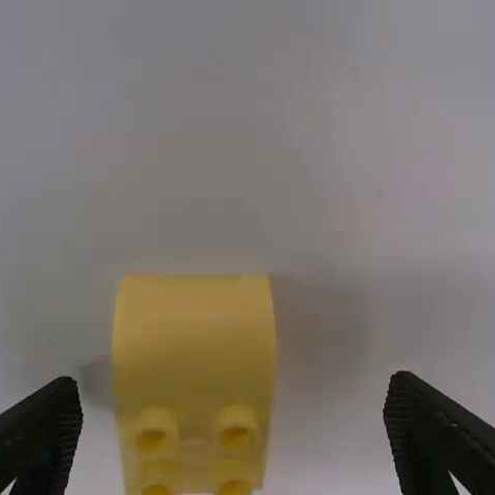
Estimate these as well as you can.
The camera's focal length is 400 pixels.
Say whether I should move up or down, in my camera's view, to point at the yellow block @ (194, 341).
Up.
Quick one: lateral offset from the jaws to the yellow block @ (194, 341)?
Left: 8 millimeters.
